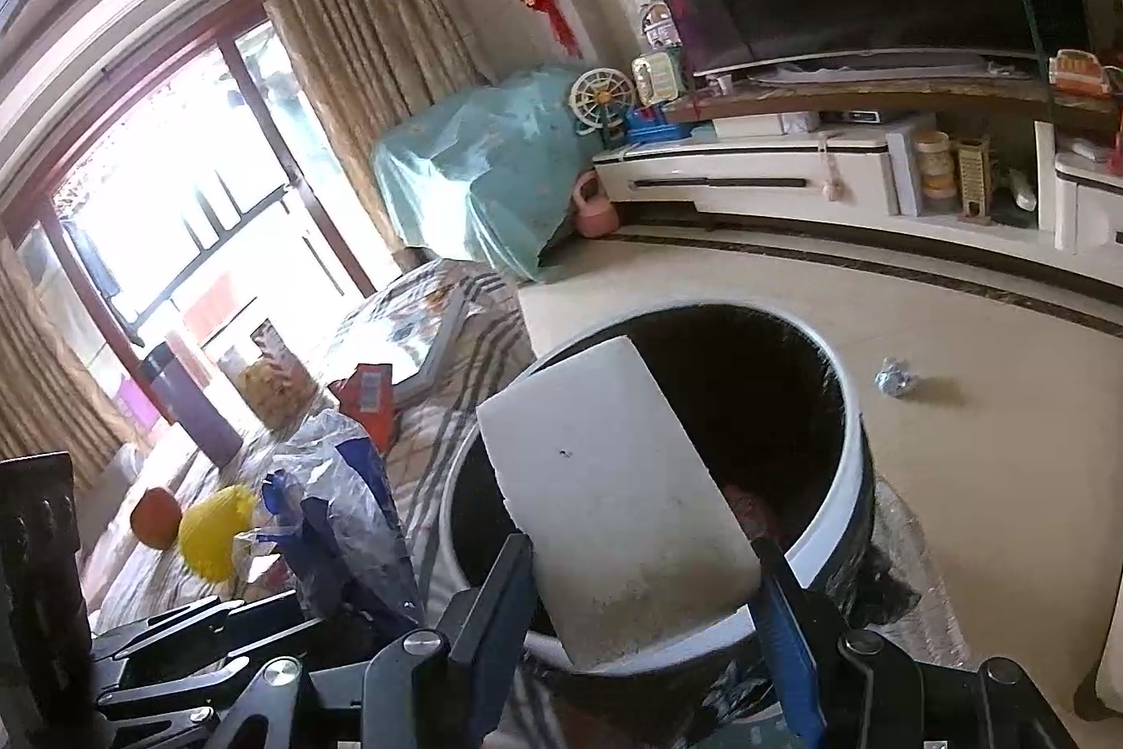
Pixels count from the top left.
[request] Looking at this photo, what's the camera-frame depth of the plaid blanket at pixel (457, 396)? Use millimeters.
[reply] Around 368 millimeters.
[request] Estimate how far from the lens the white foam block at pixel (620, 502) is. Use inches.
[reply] Around 4.4 inches.
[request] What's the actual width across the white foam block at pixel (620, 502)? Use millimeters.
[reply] Around 43 millimeters.
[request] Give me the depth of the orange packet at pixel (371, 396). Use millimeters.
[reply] Around 336 millimeters.
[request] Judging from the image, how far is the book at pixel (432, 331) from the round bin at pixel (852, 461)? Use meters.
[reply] Around 0.379 meters.
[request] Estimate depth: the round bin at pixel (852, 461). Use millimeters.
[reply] Around 166 millimeters.
